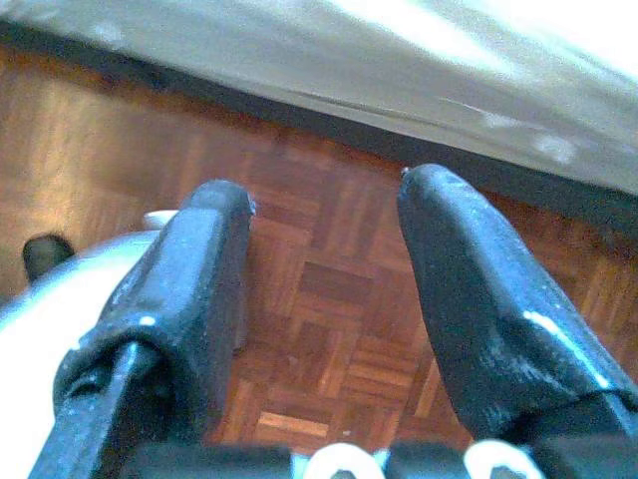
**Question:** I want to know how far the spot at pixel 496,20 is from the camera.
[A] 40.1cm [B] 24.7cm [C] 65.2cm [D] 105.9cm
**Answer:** B

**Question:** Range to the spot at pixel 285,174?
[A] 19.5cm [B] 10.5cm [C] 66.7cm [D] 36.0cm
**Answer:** C

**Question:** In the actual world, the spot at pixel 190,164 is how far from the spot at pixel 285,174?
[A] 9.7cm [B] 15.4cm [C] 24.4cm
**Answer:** B

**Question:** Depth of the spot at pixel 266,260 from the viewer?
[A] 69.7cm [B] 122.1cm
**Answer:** A

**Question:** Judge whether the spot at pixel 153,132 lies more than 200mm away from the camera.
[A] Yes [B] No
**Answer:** A

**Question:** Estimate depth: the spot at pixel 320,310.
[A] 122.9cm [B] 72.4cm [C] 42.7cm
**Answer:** B

